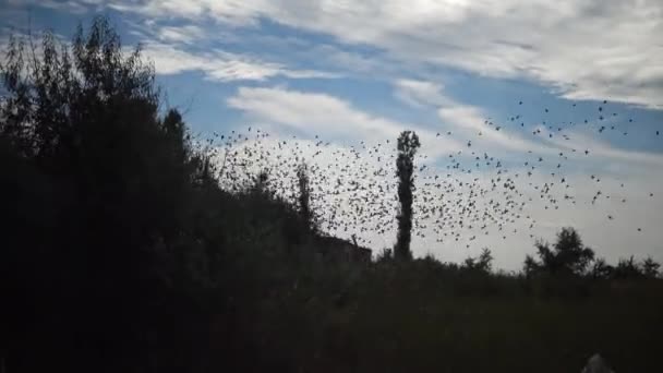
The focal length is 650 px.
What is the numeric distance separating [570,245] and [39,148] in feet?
76.5

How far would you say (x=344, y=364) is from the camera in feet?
38.1

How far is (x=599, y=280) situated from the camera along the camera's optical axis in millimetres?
23391

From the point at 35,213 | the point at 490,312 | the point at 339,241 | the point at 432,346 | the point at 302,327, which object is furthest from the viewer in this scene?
the point at 339,241

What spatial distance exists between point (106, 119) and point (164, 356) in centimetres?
373

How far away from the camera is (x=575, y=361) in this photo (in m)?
12.6

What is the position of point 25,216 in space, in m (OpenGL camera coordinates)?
(-4.19, -0.41, -8.88)

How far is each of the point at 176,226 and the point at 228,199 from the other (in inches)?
70.3

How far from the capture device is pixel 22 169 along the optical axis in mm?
9031

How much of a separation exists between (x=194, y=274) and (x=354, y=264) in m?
11.1

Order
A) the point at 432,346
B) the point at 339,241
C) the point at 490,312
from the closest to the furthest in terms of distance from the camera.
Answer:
the point at 432,346, the point at 490,312, the point at 339,241

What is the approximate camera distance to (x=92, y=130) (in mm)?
9969

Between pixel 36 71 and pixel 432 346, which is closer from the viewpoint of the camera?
pixel 36 71

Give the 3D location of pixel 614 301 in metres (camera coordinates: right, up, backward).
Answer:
(8.20, -3.34, -18.80)

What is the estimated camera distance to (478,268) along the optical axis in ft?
81.8

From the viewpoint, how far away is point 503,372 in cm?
1196

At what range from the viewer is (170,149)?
10.4 meters

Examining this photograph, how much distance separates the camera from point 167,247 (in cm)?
968

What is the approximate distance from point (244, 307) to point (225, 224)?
137cm

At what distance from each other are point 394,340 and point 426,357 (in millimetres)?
955

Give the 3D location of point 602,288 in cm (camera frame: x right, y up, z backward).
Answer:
(904, -340, -2164)

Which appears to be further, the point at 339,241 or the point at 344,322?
the point at 339,241

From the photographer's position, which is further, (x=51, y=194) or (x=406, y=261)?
(x=406, y=261)
